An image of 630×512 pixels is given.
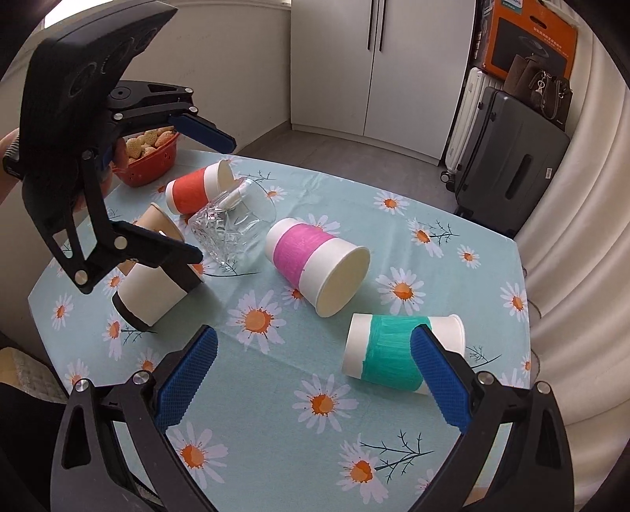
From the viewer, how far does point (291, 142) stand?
1.37 meters

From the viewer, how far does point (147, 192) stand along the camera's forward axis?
1.228 feet

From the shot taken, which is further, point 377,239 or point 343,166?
point 343,166

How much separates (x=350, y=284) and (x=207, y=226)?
0.15 meters

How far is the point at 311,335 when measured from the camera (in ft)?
0.75

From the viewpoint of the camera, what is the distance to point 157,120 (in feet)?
0.42

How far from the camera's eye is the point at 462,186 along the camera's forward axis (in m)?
0.91

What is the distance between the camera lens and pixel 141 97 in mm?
111

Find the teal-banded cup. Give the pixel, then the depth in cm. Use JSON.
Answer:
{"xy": [397, 351], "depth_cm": 15.9}

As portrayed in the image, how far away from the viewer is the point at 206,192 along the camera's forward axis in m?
0.29

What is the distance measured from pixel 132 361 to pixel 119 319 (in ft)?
0.21

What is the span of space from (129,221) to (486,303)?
21.85 inches

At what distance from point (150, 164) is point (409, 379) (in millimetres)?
505

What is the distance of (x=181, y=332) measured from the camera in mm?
222

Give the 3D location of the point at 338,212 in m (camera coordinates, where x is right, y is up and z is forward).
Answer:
(0.037, 0.069, 0.337)

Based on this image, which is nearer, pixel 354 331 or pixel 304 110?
pixel 354 331

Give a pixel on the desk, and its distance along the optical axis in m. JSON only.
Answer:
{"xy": [275, 414], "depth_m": 0.180}

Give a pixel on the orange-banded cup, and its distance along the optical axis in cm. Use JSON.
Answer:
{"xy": [193, 191], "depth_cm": 28.7}

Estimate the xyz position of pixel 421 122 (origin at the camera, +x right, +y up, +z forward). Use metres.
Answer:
(0.628, 0.802, 1.122)

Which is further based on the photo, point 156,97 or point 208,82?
point 208,82
